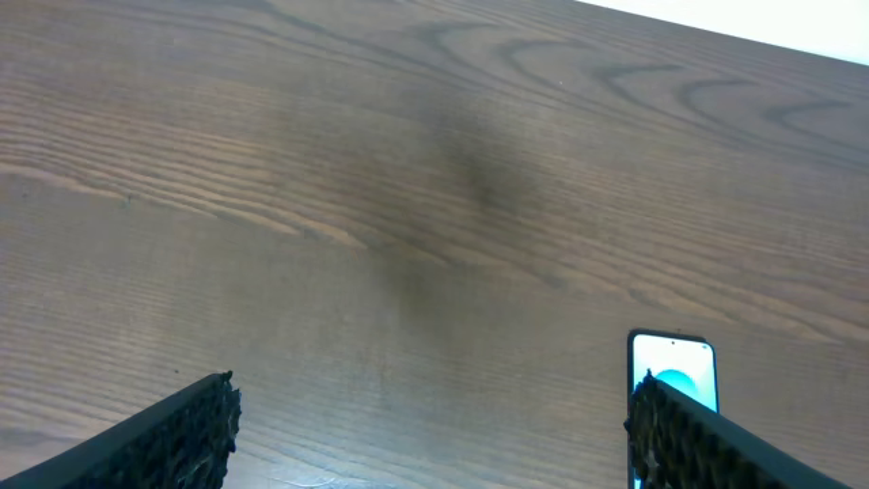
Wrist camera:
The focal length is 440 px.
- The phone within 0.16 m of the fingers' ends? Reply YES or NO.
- NO
